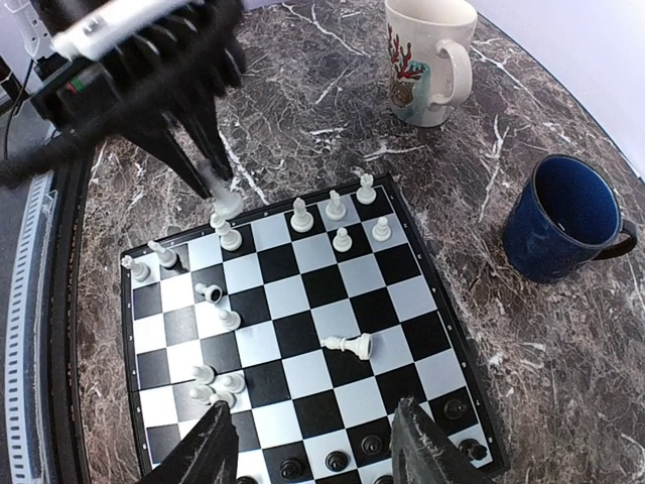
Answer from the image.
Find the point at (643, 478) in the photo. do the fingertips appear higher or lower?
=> The fingertips are higher in the photo.
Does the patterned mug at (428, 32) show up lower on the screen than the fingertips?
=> No.
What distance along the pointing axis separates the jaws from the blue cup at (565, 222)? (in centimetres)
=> 19.2cm forward.
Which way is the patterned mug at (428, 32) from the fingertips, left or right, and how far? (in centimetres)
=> Best guess: 10.2cm to the right.
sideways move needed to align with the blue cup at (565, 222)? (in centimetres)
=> That's 24.2cm to the right.
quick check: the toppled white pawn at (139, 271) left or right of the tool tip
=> Should be left.
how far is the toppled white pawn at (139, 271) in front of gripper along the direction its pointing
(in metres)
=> Approx. 0.189m.
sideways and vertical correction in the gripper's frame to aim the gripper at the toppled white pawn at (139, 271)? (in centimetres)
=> It's 16.2cm to the left and 6.3cm down.
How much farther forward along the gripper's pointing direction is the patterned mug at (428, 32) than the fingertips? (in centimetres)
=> 25.2cm.
